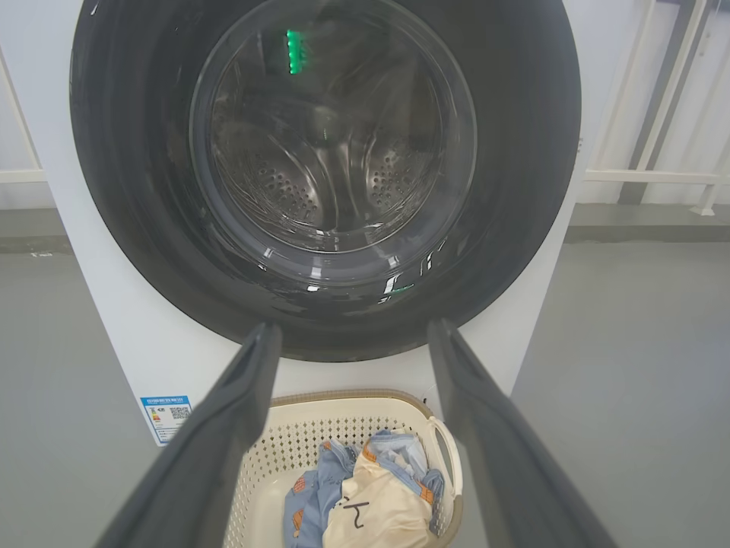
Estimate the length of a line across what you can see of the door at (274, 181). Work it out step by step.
Real span ≈ 45.9 cm
Endpoints: (86, 181), (568, 181)
Span in the image = 568 − 86 = 482 px
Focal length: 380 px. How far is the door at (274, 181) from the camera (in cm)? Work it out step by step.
Distance = focal length × real span / span in the image = 380 × 45.9 / 482 = 36.2 cm
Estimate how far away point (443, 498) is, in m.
0.43
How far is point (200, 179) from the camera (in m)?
0.39
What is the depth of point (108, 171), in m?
0.34
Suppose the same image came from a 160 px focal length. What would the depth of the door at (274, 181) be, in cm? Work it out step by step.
Distance = focal length × real span / span in the image = 160 × 45.9 / 482 = 15.2 cm
